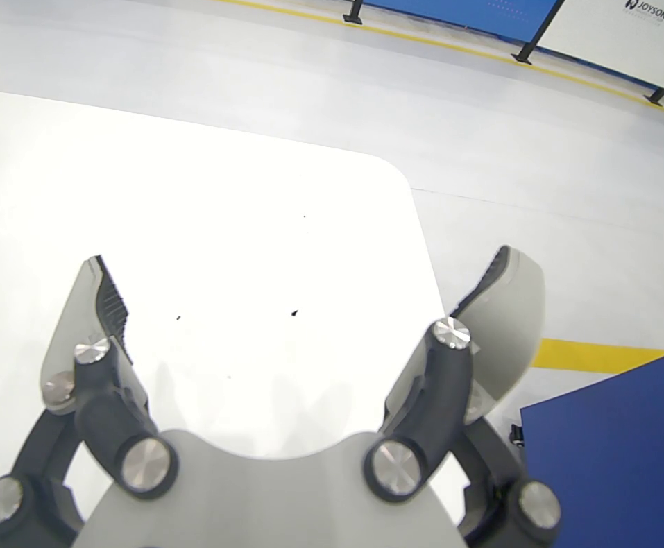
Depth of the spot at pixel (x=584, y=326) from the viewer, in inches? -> It's roughly 52.0 in from the lens.
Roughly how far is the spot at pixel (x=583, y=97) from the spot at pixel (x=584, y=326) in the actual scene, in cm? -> About 228.2 cm.
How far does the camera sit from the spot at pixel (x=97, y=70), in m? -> Roughly 1.297 m.
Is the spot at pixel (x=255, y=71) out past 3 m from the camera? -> No.
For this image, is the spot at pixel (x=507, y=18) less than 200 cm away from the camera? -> No.
